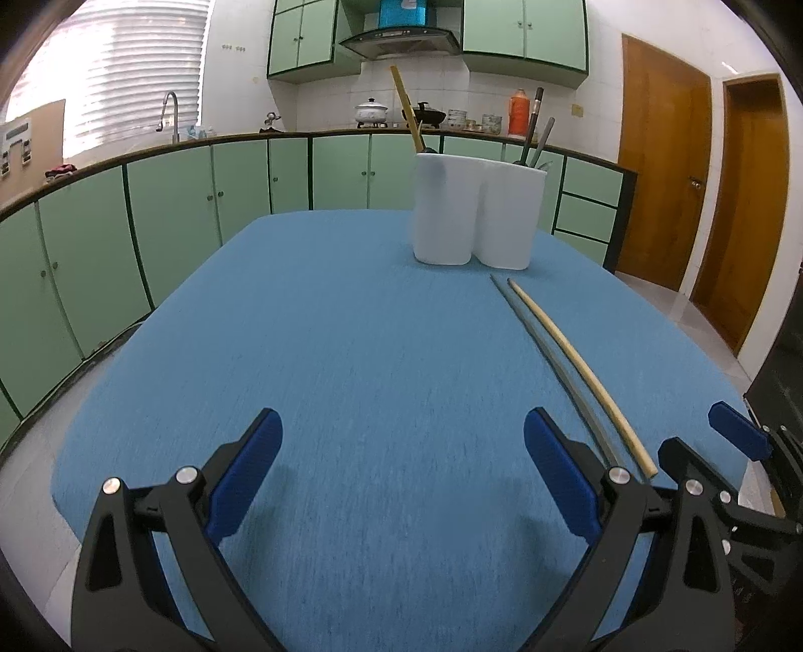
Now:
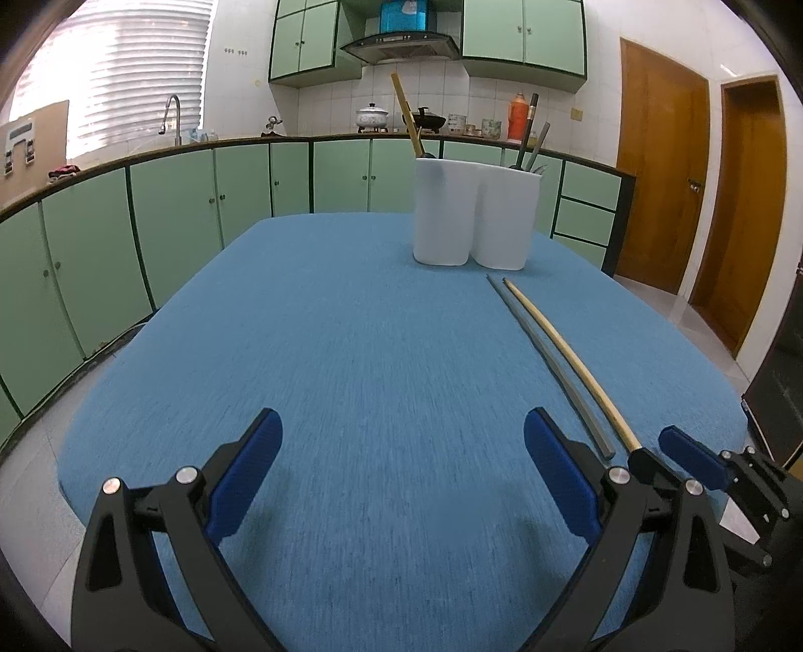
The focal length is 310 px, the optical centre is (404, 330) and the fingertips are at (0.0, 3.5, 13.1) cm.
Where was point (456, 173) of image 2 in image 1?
[459, 169]
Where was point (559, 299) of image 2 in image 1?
[562, 299]
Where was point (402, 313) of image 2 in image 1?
[402, 317]
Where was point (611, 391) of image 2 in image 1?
[612, 391]
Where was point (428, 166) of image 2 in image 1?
[429, 162]
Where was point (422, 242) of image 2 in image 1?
[422, 241]
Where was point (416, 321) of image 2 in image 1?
[417, 325]
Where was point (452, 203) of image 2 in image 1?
[453, 201]
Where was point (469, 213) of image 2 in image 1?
[470, 211]
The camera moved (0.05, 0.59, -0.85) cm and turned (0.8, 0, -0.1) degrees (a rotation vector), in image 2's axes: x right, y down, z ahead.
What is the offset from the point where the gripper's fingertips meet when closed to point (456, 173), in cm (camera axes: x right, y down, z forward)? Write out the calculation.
In image 1: (459, 169)
Lens distortion: too large to triangulate
Depth by eye ≈ 29.8 cm
Right of the camera ≈ 5.7 cm
Down from the camera ≈ -16.8 cm
Offset = (right, down, depth) − fingertips = (5.7, -16.8, 29.8) − (0.0, 3.5, 13.1) = (5.7, -20.3, 16.7) cm
Between the fingers? no
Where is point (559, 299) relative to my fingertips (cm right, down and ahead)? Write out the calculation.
In image 1: (562, 299)
Lens distortion: too large to triangulate
Depth by eye ≈ 30.0 cm
Right of the camera ≈ 16.6 cm
Down from the camera ≈ -3.3 cm
Offset = (right, down, depth) − fingertips = (16.6, -3.3, 30.0) − (0.0, 3.5, 13.1) = (16.6, -6.8, 16.9) cm
Between the fingers? no
